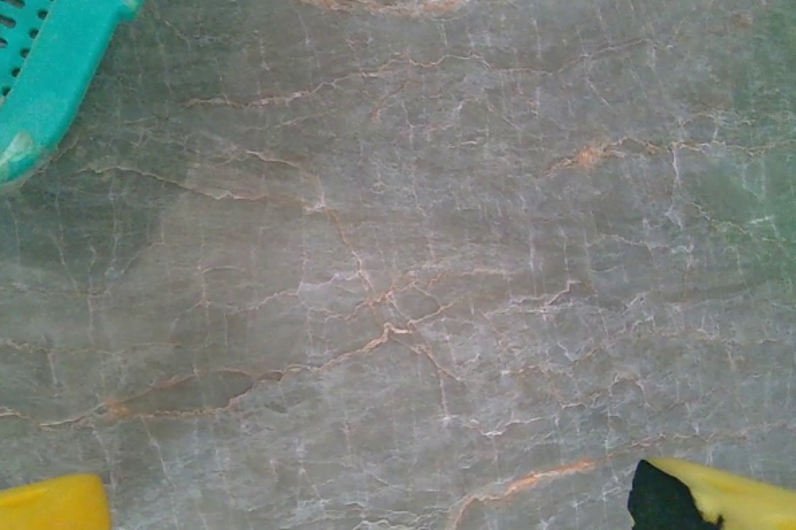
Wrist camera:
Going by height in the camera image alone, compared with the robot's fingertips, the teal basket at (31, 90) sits higher.
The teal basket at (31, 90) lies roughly 11.5 cm from the fingertips.
